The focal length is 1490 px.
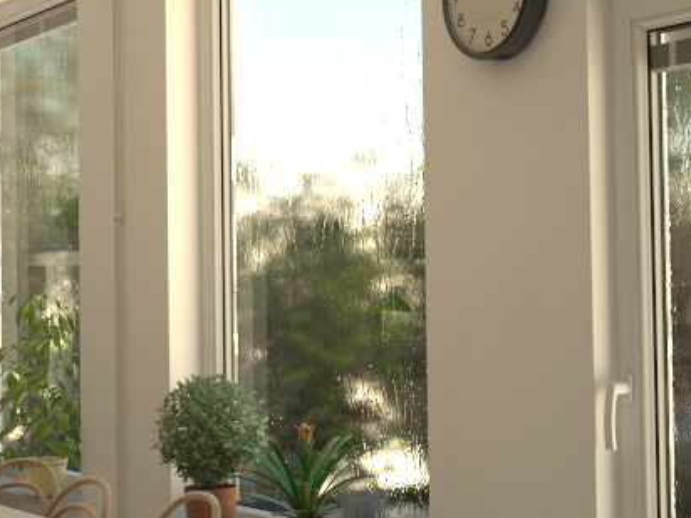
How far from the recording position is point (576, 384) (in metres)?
3.62

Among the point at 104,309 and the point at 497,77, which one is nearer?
the point at 497,77

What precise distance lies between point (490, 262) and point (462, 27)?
620mm

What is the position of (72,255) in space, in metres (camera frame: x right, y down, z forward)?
(-1.18, -0.02, 6.55)

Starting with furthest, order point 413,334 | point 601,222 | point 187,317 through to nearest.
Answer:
point 187,317 → point 413,334 → point 601,222

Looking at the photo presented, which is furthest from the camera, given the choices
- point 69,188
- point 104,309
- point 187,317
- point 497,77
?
point 69,188

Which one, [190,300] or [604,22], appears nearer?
[604,22]

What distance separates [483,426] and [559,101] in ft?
2.91

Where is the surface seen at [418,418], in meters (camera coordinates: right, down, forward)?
(0.22, 0.48, 4.45)

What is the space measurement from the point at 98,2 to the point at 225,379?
1.62 m

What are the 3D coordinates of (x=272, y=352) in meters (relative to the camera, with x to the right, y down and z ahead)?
(-0.25, 0.32, 5.16)

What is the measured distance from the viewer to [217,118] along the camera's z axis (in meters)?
5.45

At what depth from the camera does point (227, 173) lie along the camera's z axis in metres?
5.42

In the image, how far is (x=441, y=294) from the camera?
160 inches

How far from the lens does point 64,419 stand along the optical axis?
19.7 ft

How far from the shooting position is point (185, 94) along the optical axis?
548cm

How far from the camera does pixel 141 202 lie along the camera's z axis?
5.60 m

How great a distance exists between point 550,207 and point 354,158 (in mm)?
1165

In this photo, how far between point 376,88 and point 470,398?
115 cm

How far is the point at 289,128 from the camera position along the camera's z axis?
16.6 ft

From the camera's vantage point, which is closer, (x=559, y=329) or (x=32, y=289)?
(x=559, y=329)

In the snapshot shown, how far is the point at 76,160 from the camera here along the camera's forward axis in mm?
6529

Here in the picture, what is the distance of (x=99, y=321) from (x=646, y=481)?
2.92 metres
